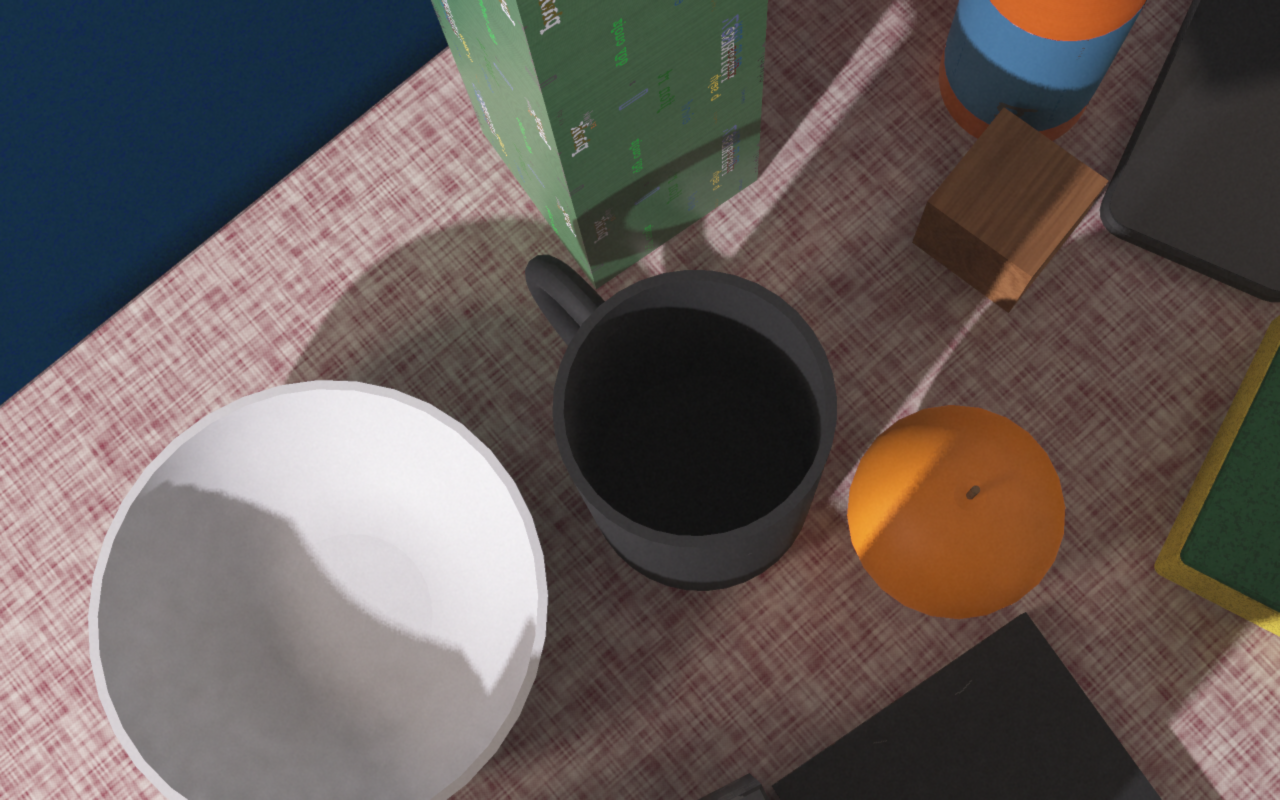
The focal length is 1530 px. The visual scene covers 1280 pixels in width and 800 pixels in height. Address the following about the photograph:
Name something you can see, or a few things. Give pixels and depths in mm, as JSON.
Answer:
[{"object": "mug", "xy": [689, 418], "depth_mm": 516}]

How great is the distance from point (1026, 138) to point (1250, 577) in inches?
6.05

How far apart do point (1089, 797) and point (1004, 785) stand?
0.026m

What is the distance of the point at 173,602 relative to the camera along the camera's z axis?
0.498 metres

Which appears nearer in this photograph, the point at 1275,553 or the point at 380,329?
the point at 1275,553

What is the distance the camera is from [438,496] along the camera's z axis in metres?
0.507

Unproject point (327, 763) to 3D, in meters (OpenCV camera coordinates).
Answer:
(-0.100, 0.117, 0.491)

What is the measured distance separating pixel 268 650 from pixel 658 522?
5.35 inches

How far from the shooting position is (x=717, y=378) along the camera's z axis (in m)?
0.518

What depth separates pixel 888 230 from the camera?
53.1 cm

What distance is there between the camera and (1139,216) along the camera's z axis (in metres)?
0.519

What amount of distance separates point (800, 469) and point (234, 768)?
20.6cm

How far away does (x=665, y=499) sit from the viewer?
0.510 m

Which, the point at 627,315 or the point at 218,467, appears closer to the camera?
the point at 627,315

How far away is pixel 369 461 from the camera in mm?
509

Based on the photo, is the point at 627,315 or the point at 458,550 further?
the point at 458,550

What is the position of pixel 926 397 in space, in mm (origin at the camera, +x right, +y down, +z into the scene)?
(97, -1, 517)

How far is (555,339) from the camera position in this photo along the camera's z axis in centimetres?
52.9
